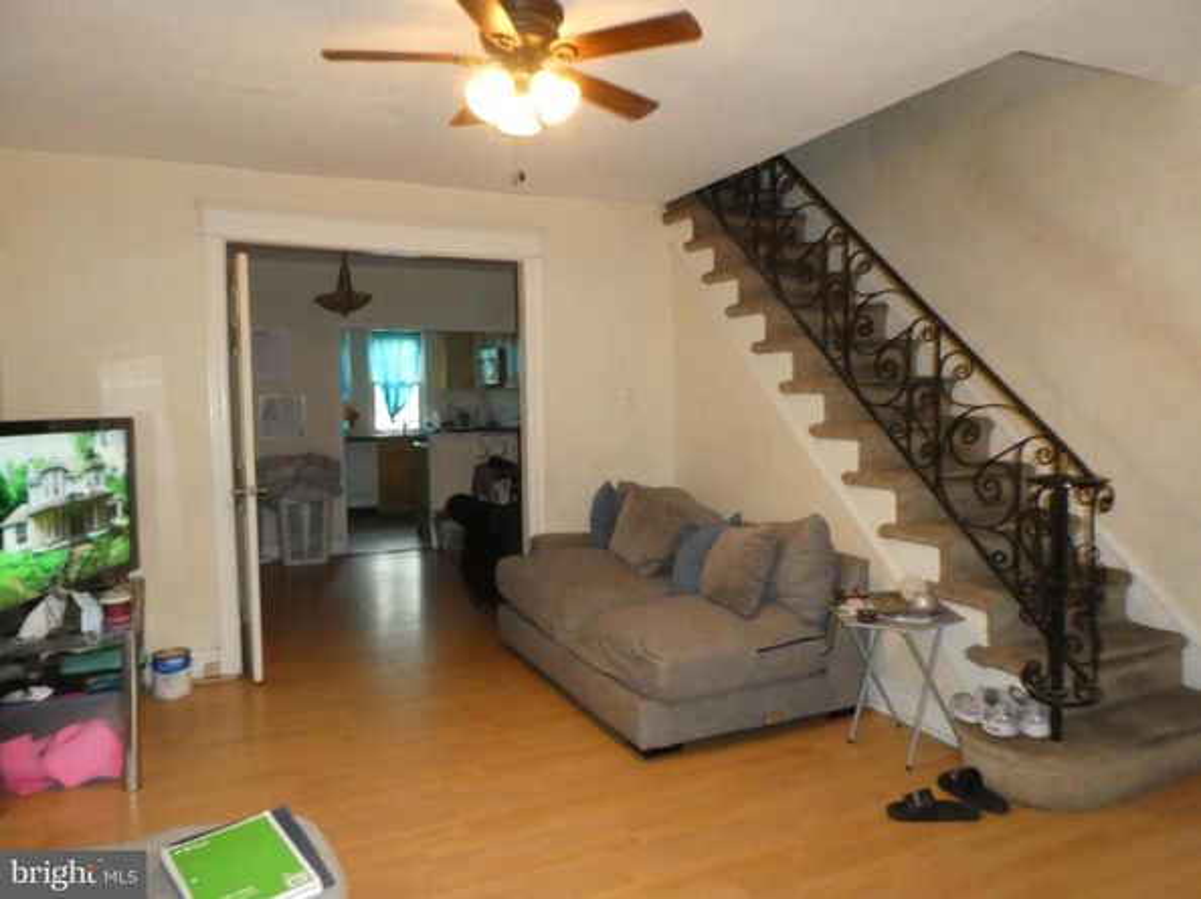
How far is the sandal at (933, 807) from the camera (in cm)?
265.8
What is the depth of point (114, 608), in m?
2.929
